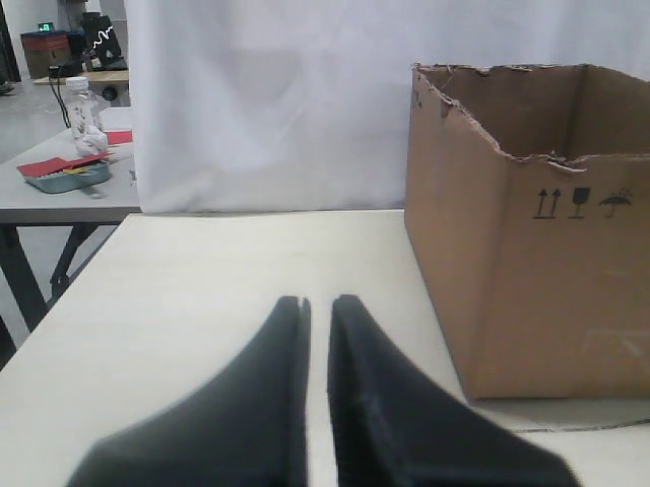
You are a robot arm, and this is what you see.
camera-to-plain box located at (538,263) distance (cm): 31.4
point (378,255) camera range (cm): 58.4
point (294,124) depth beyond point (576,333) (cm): 32.1
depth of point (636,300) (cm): 32.4
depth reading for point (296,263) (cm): 57.8
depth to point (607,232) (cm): 29.8
